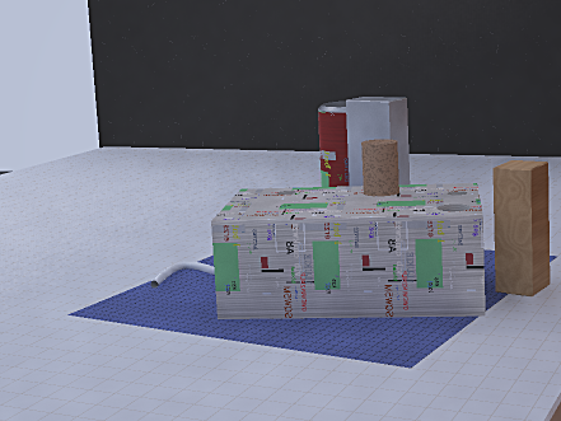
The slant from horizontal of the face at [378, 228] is 90 deg.
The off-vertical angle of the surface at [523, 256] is 0 deg.
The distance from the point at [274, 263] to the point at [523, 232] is 8 inches.
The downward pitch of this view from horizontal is 12 deg.
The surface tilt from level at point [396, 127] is 90 deg.
